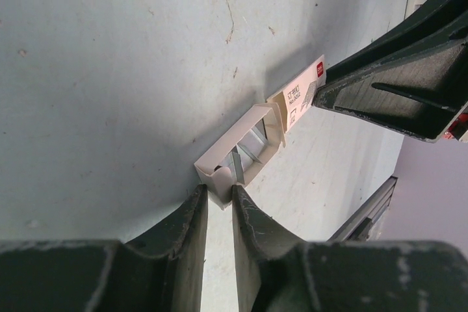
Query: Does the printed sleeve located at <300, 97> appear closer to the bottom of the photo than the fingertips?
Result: No.
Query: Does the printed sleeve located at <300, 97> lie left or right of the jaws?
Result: That's right.
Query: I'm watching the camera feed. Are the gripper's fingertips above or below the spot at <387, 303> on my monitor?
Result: In the picture, the gripper's fingertips are above the spot at <387, 303>.
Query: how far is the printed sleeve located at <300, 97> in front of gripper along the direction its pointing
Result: It's 6.0 centimeters.
